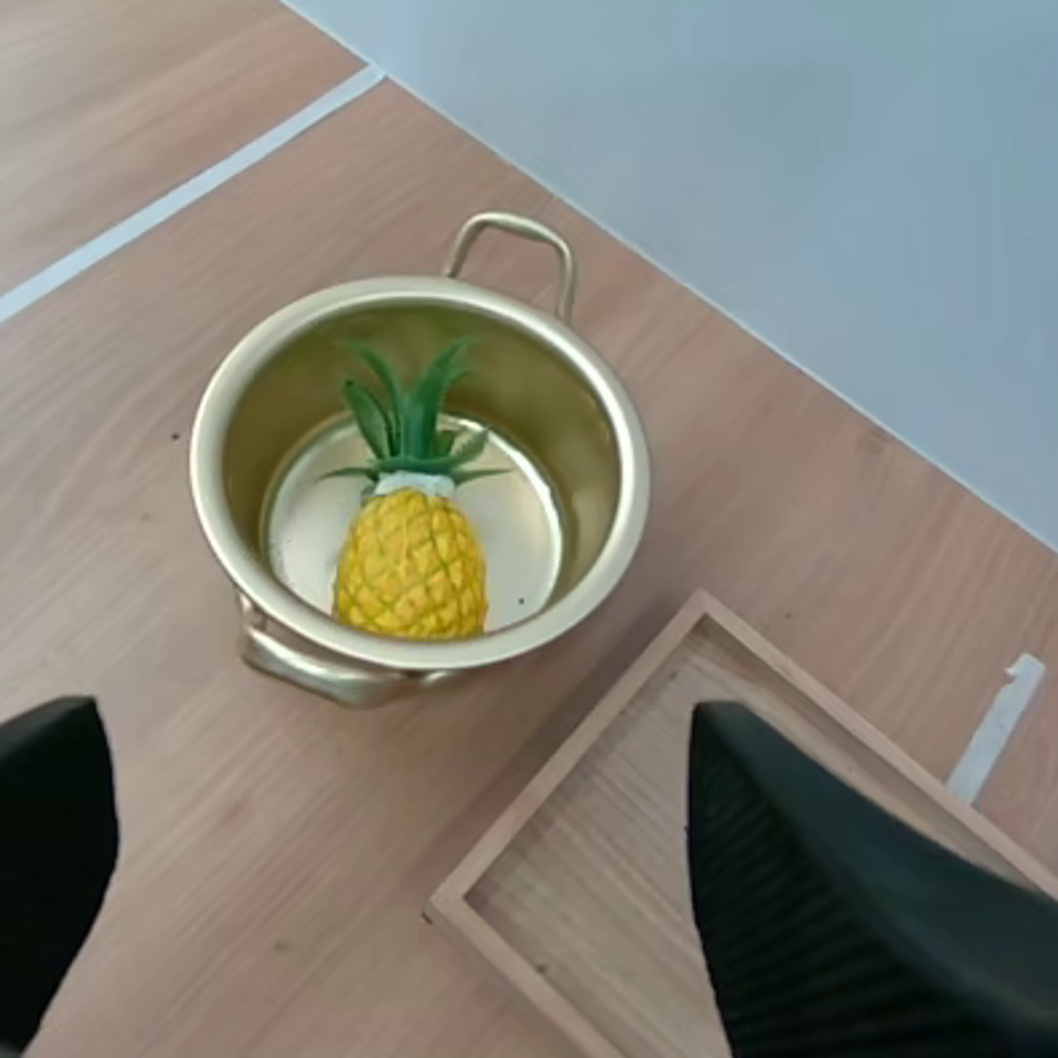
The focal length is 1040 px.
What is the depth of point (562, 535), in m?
0.43
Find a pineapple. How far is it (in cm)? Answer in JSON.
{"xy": [412, 567], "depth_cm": 36.3}
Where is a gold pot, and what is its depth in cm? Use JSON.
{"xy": [559, 522], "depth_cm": 43.5}
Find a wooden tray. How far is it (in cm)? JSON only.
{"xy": [567, 896], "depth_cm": 36.3}
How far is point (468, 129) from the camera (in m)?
0.57
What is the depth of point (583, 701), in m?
0.41
